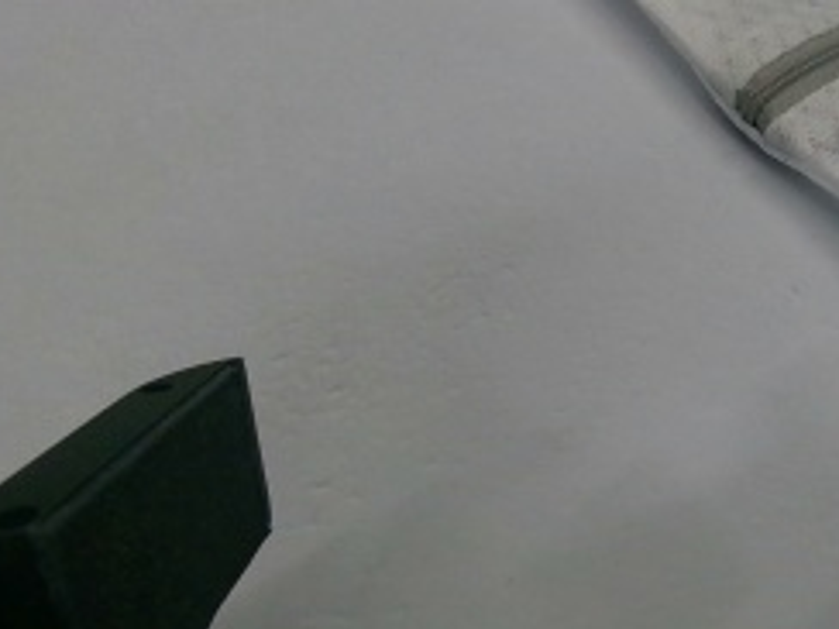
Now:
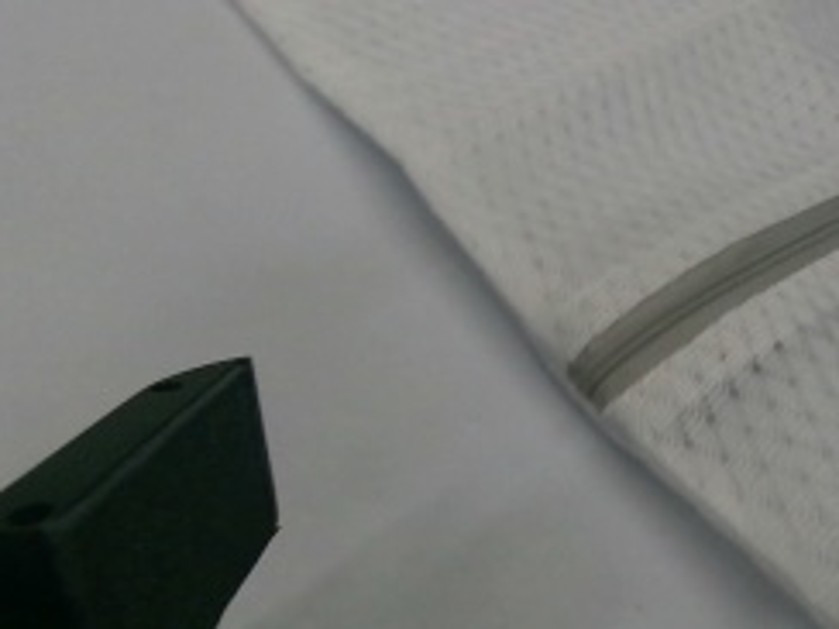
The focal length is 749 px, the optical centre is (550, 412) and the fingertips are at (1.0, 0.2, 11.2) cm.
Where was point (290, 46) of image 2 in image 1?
out of view
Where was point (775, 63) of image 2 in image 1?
out of view
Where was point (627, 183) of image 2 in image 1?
out of view
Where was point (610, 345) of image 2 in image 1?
[776, 72]
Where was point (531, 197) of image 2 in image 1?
out of view
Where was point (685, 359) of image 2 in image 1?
out of view
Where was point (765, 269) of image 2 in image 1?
out of view
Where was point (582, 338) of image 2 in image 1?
[751, 68]
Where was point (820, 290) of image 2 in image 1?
out of view
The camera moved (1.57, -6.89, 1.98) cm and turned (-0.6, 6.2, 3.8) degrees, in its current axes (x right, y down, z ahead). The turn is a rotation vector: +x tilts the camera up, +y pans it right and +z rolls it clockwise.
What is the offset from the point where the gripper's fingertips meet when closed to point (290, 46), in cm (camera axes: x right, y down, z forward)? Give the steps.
Match in image 1: out of view, so can't triangulate
Depth by eye ≈ 18.8 cm
Right of the camera = (x - centre x) · depth / focal length = (290 - 550) · 18.8 / 749 = -6.5 cm
Down from the camera = (y - centre y) · depth / focal length = (46 - 412) · 18.8 / 749 = -9.2 cm
Offset = (right, down, depth) - fingertips = (-6.5, -9.2, 18.8) - (1.0, 0.2, 11.2) = (-7.5, -9.4, 7.6) cm
Would closing now pinch that exact spot? no
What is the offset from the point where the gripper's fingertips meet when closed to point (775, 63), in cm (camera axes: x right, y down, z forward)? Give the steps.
Match in image 1: out of view, so can't triangulate
Depth by eye ≈ 21.3 cm
Right of the camera = (x - centre x) · depth / focal length = (775 - 550) · 21.3 / 749 = 6.4 cm
Down from the camera = (y - centre y) · depth / focal length = (63 - 412) · 21.3 / 749 = -9.9 cm
Offset = (right, down, depth) - fingertips = (6.4, -9.9, 21.3) - (1.0, 0.2, 11.2) = (5.4, -10.1, 10.1) cm
Would closing now pinch that exact spot? no
